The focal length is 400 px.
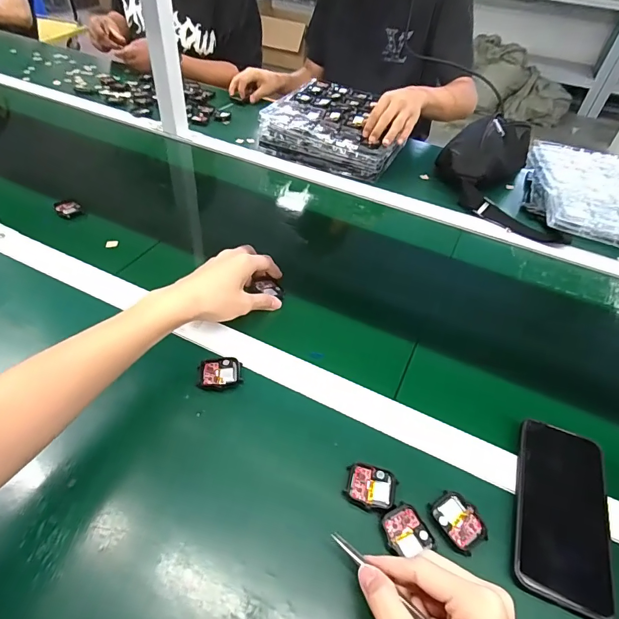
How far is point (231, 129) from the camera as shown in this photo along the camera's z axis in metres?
0.964

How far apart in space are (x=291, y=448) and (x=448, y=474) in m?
0.156

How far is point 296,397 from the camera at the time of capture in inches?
17.30

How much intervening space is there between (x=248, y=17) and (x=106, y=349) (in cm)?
116.4

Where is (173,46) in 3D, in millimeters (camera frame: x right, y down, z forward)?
(-263, -508, 780)

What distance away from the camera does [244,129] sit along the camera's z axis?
0.977 metres

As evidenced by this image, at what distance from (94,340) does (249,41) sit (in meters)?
1.154

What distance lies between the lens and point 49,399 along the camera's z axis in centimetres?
31.8

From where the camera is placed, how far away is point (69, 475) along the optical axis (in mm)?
371

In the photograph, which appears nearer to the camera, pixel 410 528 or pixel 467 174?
pixel 410 528

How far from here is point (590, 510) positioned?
369mm

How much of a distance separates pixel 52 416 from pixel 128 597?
153mm

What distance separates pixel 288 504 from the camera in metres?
0.370

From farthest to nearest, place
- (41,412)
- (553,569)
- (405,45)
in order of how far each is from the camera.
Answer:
(405,45)
(553,569)
(41,412)

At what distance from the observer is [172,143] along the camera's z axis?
898 millimetres

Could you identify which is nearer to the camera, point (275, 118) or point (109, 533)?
point (109, 533)

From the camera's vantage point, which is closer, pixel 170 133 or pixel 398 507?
pixel 398 507

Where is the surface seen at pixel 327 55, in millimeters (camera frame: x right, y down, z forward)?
(56, -779, 1240)

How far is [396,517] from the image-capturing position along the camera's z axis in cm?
35.7

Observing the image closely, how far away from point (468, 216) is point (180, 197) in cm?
65.5

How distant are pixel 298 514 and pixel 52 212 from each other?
23.14 inches

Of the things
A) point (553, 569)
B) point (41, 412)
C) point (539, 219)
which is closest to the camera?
point (41, 412)

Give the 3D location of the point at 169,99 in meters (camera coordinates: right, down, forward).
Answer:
(-0.288, -0.431, 0.828)
